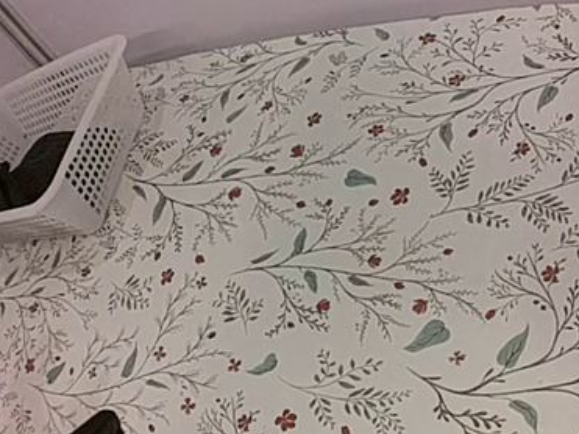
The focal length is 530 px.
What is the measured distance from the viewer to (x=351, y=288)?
40.9 cm

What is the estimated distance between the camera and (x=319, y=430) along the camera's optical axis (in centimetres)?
36.0

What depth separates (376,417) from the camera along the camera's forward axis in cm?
34.6

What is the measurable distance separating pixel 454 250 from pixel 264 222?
0.591 ft

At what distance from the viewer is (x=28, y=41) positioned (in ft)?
2.609

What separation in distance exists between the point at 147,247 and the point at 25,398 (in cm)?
22.2

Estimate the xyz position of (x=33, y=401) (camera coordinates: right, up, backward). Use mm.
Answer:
(-277, -200, -508)

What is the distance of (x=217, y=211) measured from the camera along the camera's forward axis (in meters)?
0.522

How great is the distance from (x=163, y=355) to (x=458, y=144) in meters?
0.317

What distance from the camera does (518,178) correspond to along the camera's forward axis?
387 millimetres

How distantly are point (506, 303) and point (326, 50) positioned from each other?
1.177 feet

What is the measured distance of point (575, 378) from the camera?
29.4 cm

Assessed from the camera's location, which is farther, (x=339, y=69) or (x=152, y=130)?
(x=152, y=130)

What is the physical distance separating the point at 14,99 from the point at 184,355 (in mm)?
525

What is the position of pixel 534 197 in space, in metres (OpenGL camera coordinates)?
(0.184, 0.013, -0.373)

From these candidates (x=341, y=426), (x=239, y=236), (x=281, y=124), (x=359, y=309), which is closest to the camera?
(x=341, y=426)

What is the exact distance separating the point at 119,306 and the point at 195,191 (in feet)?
0.471

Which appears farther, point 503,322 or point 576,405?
point 503,322

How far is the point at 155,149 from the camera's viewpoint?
24.85 inches

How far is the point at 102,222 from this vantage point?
1.941 ft

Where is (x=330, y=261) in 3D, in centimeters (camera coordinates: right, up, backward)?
(3.3, -3.6, -43.1)

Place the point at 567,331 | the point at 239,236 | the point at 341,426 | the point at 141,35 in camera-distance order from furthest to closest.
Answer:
1. the point at 141,35
2. the point at 239,236
3. the point at 341,426
4. the point at 567,331
